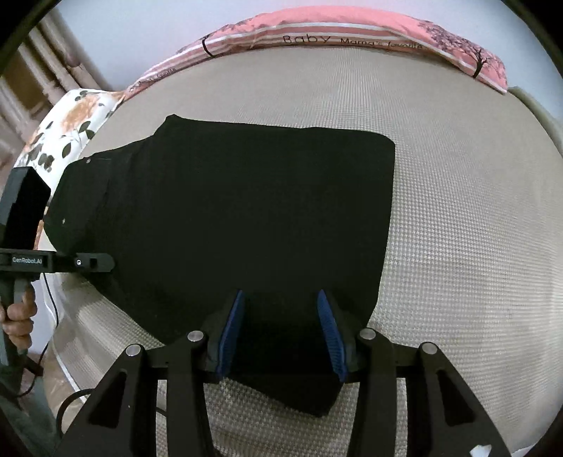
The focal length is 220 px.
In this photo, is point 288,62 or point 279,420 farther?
point 288,62

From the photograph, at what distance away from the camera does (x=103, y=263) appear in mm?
159

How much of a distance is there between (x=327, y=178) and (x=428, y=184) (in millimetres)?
90

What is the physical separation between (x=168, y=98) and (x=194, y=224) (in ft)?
1.235

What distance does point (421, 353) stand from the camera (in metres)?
0.062

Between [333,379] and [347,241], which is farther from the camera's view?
[347,241]

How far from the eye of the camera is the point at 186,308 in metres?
0.138

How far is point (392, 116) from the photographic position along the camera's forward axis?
0.613ft

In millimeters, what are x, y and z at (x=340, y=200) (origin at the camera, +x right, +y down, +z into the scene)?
(41, -27, 145)

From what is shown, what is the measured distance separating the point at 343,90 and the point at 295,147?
139 millimetres

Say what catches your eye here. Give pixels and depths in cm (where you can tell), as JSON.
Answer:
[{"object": "beige waffle-textured bed cover", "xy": [456, 229], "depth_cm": 12.8}, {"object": "white cushion", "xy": [70, 122]}, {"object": "black pants", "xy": [229, 211], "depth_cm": 15.8}, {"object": "pink striped pillow", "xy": [351, 29]}]

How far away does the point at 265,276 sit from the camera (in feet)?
0.445

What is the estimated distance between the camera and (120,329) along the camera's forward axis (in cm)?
15.0

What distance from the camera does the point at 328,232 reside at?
0.138 m

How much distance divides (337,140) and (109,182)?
28.3 cm

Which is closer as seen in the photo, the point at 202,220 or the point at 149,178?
the point at 202,220

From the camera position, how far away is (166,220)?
6.70 inches

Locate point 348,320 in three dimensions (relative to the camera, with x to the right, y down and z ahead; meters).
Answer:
(0.030, 0.036, 0.088)
